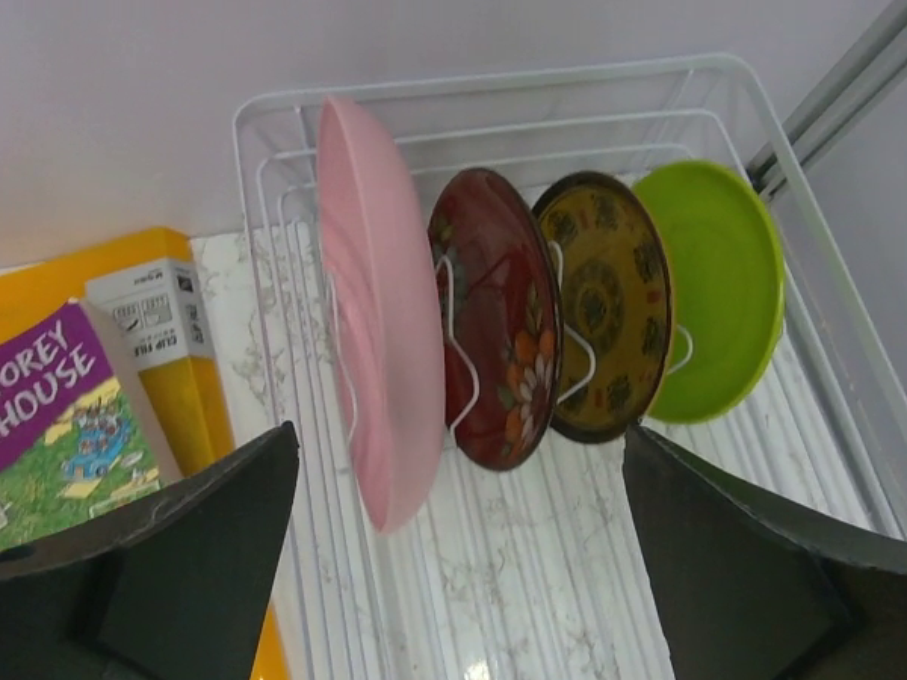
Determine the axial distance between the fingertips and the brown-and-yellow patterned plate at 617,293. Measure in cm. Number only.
15.0
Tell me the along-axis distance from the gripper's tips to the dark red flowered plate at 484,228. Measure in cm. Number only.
15.5
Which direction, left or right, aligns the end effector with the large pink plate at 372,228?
left
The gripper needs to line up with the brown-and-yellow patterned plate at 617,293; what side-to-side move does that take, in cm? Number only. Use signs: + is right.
8.4
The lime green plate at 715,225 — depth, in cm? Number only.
32.6
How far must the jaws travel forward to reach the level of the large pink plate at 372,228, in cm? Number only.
7.3
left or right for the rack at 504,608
right
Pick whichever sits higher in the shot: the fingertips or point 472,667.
the fingertips
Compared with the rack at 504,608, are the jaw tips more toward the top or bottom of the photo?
top
